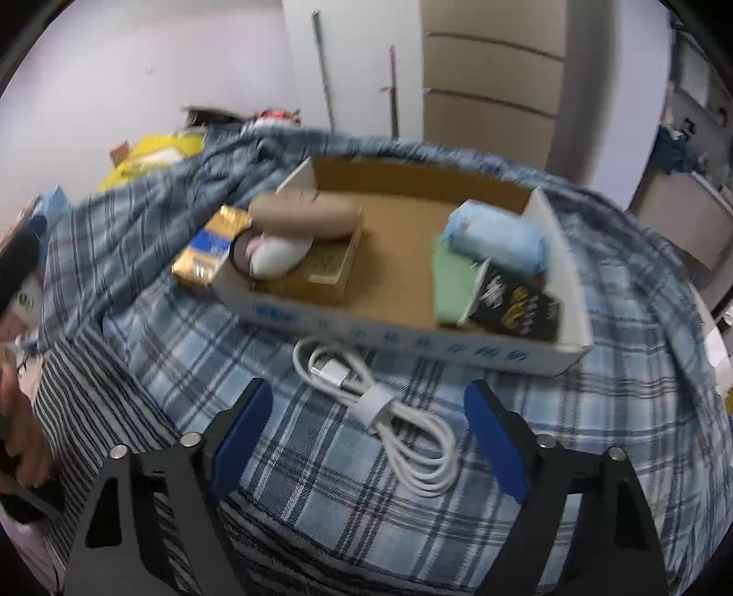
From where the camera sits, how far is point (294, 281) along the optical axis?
0.18 metres

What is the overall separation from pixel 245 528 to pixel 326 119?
1966 millimetres

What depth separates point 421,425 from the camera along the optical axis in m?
0.13

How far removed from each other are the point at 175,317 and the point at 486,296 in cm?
24.3

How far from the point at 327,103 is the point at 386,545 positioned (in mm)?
1956

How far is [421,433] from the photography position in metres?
0.14

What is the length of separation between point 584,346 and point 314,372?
0.16 metres

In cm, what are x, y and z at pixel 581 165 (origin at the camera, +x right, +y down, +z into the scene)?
(105.4, -68.7, 94.4)

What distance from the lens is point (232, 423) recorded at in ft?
0.24

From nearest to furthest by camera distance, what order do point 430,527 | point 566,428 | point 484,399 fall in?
point 484,399, point 430,527, point 566,428

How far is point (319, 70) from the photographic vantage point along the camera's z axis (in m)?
1.26

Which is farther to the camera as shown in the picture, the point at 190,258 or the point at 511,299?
the point at 190,258

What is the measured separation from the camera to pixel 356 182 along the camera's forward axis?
0.28 m

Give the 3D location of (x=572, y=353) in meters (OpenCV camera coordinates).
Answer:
(0.119, 0.027, 0.128)

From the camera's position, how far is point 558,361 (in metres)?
0.14

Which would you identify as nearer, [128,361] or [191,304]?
[128,361]

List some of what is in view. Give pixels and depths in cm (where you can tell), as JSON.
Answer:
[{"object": "pale blue tissue pack", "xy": [497, 239], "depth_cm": 19.5}, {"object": "coiled white cable", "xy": [390, 408]}, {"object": "small white plush", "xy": [280, 255], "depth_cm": 16.7}, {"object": "black packet", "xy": [518, 305], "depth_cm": 15.6}, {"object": "tan mushroom-shaped plush", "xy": [305, 216], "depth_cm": 16.9}]

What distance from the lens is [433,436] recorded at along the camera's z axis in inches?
5.63
